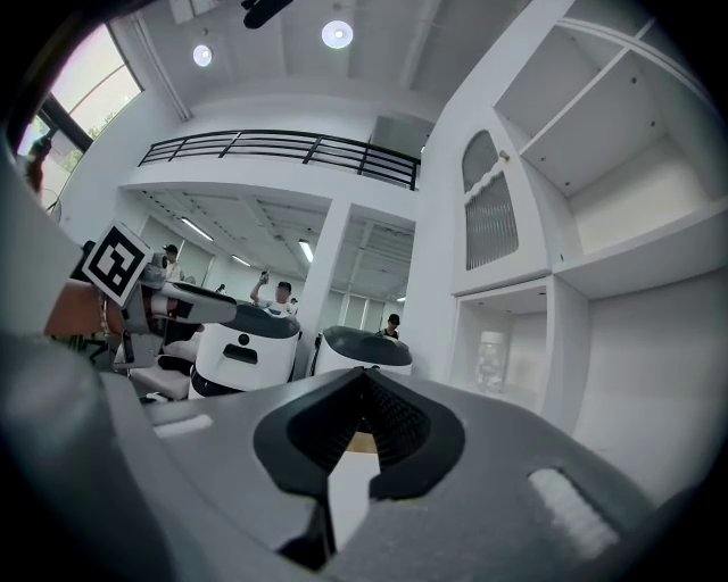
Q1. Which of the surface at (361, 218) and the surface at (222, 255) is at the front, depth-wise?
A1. The surface at (361, 218).

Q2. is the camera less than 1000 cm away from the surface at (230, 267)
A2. Yes.

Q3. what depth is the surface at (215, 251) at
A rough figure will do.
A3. ~506 cm.

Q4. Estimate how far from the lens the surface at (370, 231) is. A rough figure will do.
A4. ~232 cm.

